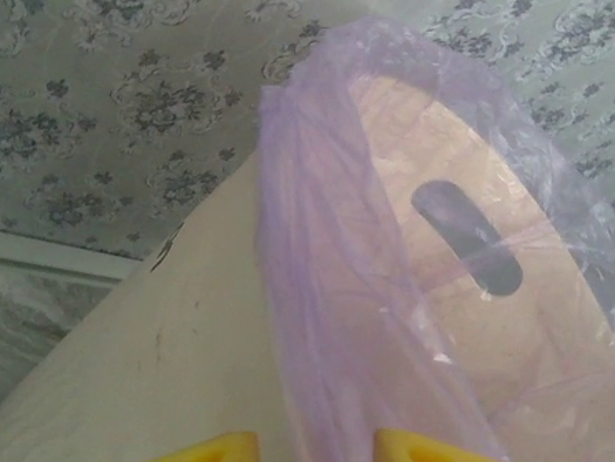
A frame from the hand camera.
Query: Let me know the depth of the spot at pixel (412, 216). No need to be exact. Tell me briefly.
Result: Roughly 307 millimeters.
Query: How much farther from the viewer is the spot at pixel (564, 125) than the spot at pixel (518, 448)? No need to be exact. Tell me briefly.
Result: Approximately 114 millimeters.
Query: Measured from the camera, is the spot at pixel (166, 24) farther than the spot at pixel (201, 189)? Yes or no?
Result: No
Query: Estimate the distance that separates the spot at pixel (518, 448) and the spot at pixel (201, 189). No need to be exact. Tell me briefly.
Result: Straight line: 274 millimeters.
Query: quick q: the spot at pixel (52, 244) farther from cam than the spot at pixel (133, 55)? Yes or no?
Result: Yes
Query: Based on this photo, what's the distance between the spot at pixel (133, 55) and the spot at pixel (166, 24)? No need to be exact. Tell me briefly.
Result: Roughly 27 millimeters.
